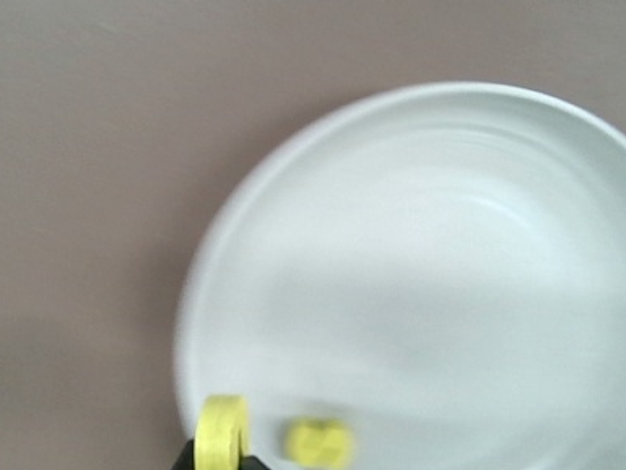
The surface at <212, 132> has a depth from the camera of 230 millimeters.
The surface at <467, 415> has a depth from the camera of 264 millimeters.
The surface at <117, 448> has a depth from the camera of 248 millimeters.
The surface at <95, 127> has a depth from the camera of 224 millimeters.
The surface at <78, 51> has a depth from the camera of 218 millimeters.
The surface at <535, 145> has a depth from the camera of 240 millimeters.
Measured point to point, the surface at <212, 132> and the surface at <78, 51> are 55 millimeters apart.
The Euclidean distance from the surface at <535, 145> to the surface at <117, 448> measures 201 millimeters.
